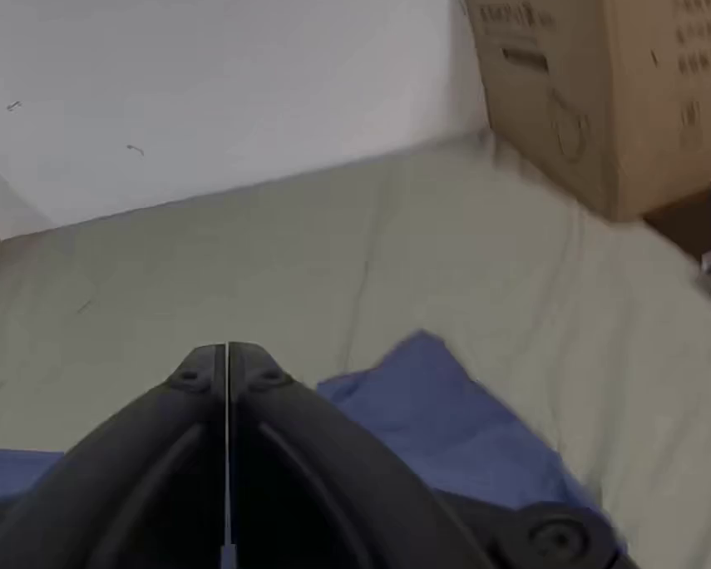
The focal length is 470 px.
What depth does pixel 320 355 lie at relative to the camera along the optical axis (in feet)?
1.872

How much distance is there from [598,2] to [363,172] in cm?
66.2

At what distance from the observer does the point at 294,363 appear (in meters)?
0.561

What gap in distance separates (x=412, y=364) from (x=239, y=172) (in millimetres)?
838

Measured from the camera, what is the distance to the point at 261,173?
1178 millimetres

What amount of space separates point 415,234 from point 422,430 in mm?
399

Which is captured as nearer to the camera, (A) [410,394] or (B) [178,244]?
(A) [410,394]

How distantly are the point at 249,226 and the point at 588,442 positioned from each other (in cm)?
73.7

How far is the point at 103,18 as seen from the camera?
2.996 ft

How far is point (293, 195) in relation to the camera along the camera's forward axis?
103.4 cm

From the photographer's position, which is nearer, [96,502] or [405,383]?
[96,502]

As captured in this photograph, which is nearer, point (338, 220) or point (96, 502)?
point (96, 502)

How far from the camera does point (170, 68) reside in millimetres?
1007

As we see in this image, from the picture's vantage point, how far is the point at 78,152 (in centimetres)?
109.4

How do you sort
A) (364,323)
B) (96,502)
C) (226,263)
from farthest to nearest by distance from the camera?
(226,263), (364,323), (96,502)

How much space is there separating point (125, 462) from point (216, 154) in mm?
1175

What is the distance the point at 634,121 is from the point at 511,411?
1.412 feet

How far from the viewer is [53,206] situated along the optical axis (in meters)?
1.169

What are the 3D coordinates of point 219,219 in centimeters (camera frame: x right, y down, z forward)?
(-30.0, -14.1, 100.7)

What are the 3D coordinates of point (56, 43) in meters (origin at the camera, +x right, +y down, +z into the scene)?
(-0.760, -0.603, 0.926)

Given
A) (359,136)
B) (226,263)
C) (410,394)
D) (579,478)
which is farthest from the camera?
(359,136)

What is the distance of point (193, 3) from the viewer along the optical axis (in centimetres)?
92.9

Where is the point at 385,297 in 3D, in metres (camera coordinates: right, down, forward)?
(0.041, 0.018, 0.647)
